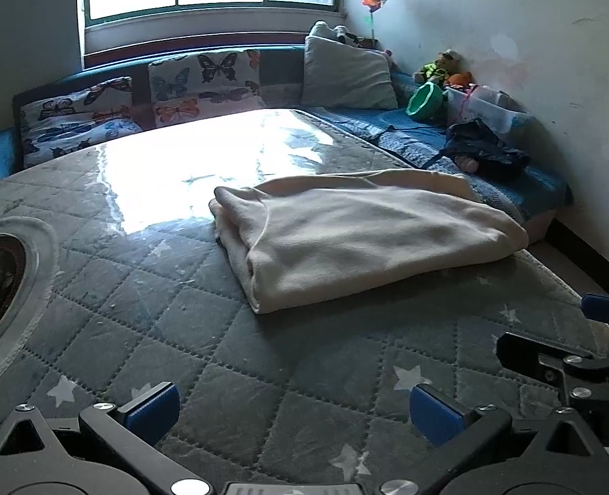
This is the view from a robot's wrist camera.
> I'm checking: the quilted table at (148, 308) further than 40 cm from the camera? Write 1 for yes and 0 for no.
0
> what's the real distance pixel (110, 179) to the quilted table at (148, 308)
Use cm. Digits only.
27.1
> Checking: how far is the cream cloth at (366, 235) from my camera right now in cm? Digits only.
29.2
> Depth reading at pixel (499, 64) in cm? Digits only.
162.5
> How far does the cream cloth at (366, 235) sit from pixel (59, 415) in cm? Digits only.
26.2
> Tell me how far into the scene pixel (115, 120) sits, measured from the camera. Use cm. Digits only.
149.3
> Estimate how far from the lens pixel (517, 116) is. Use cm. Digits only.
146.5
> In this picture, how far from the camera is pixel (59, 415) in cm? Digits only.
16.3
